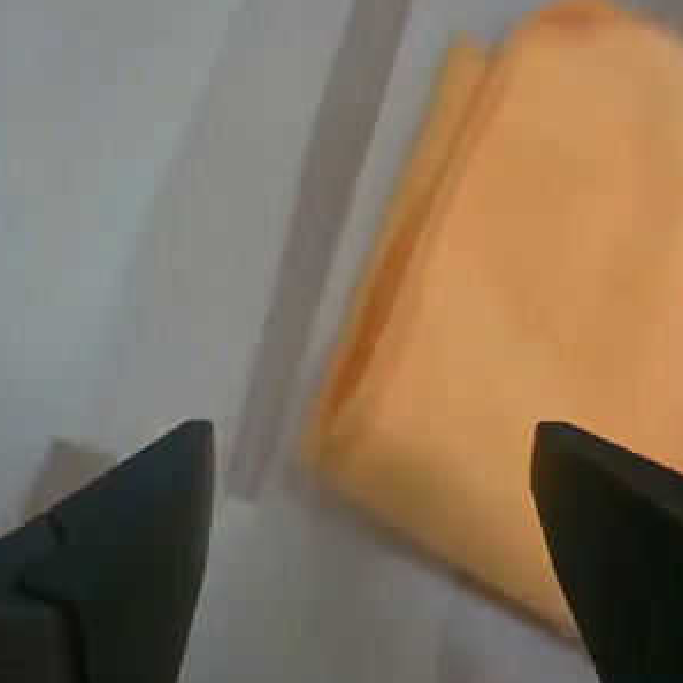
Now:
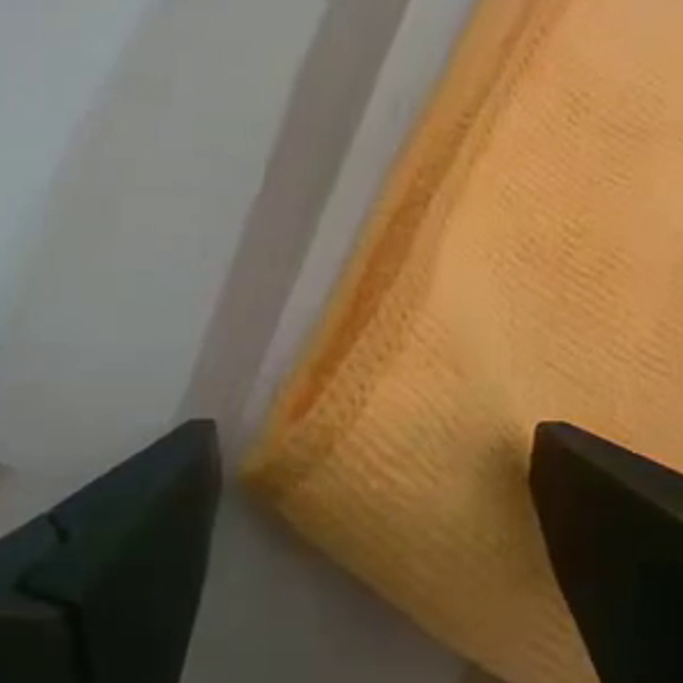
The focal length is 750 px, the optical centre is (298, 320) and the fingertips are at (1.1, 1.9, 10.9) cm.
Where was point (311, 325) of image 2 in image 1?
[331, 343]
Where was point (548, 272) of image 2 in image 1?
[505, 293]
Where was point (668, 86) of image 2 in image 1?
[586, 146]
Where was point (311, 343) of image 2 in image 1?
[335, 355]
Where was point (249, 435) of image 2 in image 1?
[296, 425]
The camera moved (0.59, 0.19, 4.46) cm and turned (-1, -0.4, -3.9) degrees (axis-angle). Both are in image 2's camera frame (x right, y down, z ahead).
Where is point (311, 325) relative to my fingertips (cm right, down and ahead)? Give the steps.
Same point in image 1: (331, 343)
Lens distortion: small
With the camera's turn undone = (331, 343) rotated by (1, 0.4, 3.9) degrees = (335, 332)
Disparity in x = 335 − 311 = 24 px
Pixels from centre = 335 − 298 = 37 px
Depth = (focal length × move right − pixels from centre × move ahead) / disparity = (750 × 0.59 − 37 × 4.46) / 24 = (442.5 − 165.02) / 24 = 277.48 / 24 = 11.6 cm
Right of the camera = (x − centre x) × depth / focal length = (311 − 298) × 11.6 / 750 = 0.2 cm
Down from the camera = (y − centre y) × depth / focal length = (325 − 320) × 11.6 / 750 = 0.1 cm
From the fingertips = (right, down, depth) − fingertips = (0.2, 0.1, 11.6) − (1.1, 1.9, 10.9) = (-0.9, -1.8, 0.7) cm
Is that point where the fingertips would close? maybe
